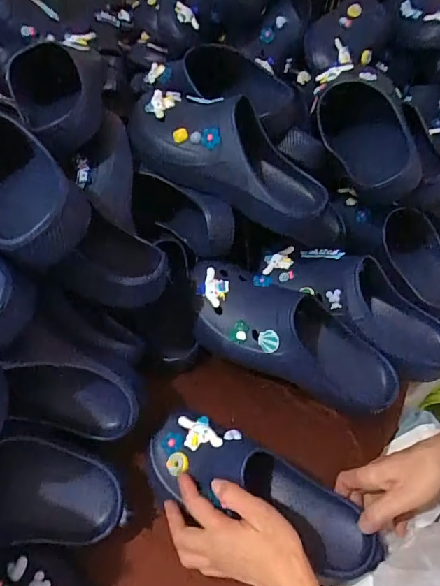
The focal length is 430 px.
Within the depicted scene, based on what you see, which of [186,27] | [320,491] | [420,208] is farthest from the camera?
[186,27]

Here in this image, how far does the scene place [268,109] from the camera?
590mm

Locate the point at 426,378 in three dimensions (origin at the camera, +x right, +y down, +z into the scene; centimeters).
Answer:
(27.8, 11.6, 57.3)

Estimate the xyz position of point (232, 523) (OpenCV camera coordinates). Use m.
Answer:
(0.011, 0.210, 0.386)

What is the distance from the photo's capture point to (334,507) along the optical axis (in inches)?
17.62

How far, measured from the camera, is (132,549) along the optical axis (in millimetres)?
463

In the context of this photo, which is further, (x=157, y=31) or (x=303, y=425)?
(x=157, y=31)

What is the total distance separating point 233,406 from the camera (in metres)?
0.568

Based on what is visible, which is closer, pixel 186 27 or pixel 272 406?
pixel 272 406

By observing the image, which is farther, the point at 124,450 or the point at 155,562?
the point at 124,450

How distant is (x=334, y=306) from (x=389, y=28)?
0.606 metres

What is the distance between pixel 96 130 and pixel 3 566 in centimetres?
51.0

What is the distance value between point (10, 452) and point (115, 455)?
0.405 ft

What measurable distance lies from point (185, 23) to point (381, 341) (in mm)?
702

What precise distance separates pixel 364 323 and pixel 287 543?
12.09 inches

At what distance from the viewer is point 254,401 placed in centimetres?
56.6

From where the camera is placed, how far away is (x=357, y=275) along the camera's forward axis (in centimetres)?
57.0

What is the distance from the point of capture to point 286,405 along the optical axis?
0.558 meters

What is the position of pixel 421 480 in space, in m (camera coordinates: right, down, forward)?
(0.190, 0.177, 0.400)

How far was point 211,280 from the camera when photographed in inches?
22.06

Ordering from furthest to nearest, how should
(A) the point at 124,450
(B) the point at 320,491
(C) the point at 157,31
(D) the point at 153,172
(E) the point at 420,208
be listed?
(C) the point at 157,31 > (E) the point at 420,208 > (D) the point at 153,172 > (A) the point at 124,450 > (B) the point at 320,491

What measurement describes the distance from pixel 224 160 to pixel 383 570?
459 mm

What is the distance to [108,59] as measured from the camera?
2.903ft
